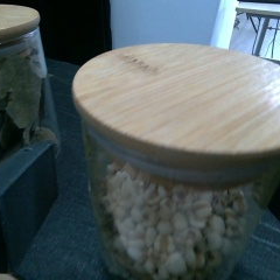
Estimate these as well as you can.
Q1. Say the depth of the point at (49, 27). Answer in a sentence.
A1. It's roughly 1.50 m from the lens.

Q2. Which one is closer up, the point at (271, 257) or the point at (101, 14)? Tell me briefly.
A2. The point at (271, 257), by the look of it.

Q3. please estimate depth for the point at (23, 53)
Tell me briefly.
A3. Close to 0.12 m.

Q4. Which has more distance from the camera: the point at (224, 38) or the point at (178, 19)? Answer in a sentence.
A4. The point at (224, 38) is the more distant one.

